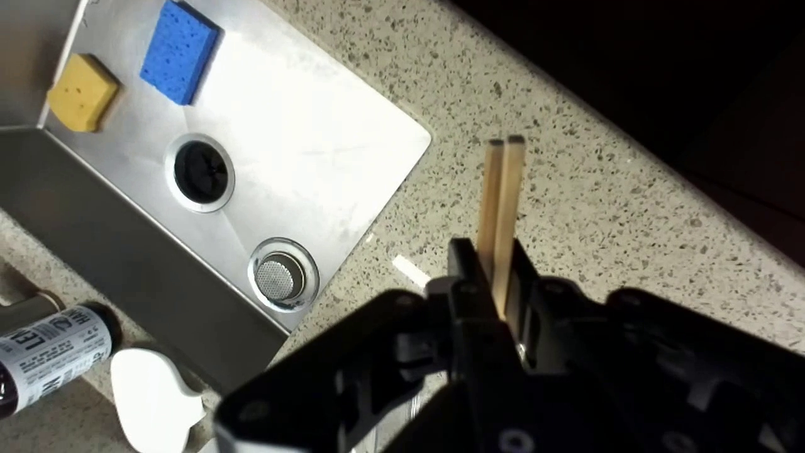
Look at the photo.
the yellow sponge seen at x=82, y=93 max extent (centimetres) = 10.8
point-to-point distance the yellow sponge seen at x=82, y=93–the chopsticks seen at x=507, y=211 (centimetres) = 71.3
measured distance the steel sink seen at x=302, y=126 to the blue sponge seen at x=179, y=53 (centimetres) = 18.3
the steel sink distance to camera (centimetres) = 59.2
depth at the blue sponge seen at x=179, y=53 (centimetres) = 59.3
